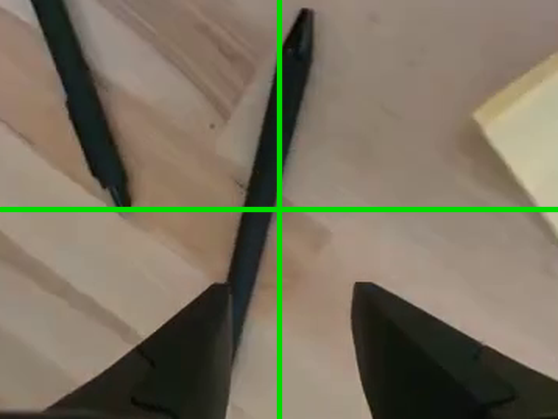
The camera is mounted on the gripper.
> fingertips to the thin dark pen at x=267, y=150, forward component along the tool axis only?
0.061m
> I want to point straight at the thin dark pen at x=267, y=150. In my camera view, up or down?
up
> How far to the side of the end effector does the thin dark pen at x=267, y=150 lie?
0.007m to the left
